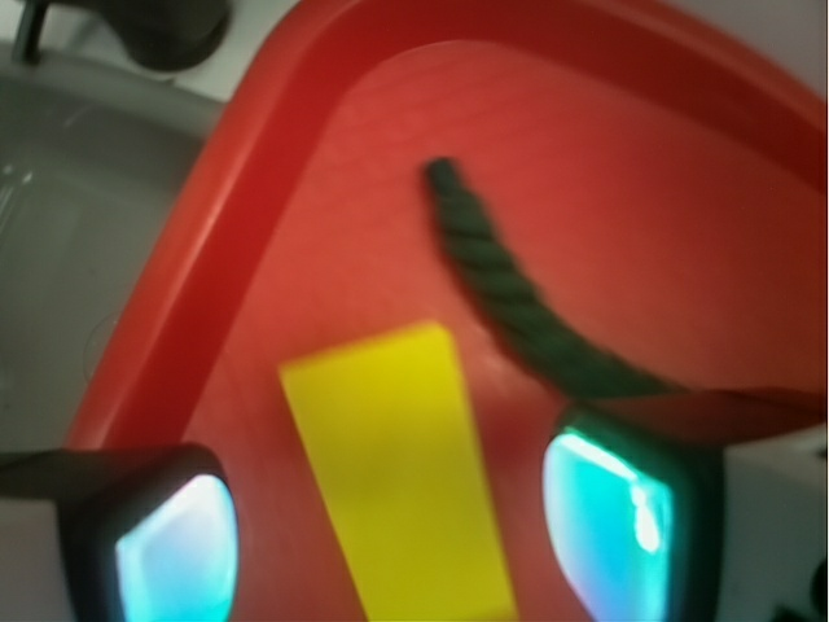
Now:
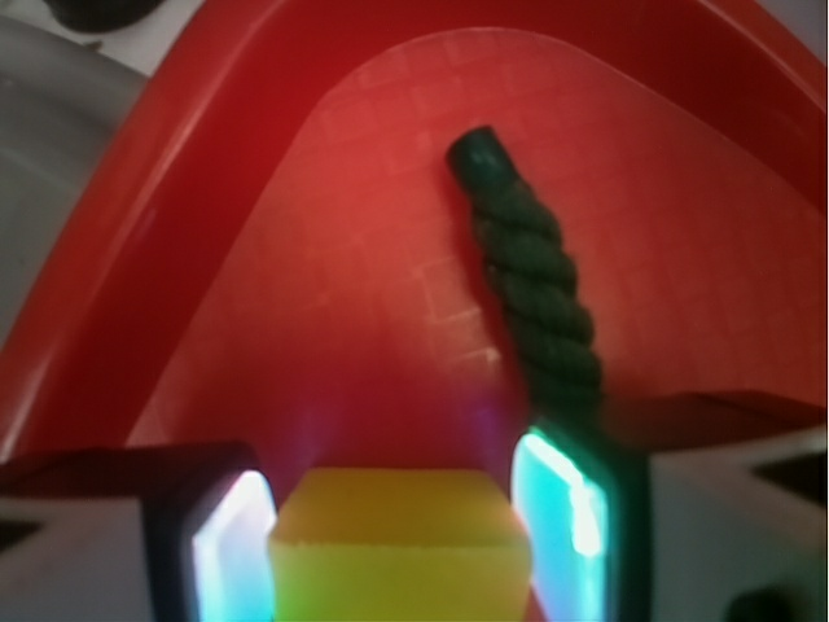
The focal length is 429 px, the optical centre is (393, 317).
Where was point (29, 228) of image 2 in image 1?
[93, 250]
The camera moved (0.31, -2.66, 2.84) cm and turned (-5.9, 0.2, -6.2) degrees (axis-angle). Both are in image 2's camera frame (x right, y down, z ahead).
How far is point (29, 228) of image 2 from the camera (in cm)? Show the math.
Match in image 1: (93, 250)
Lens distortion: too large to triangulate
Depth by eye ≈ 12.7 cm
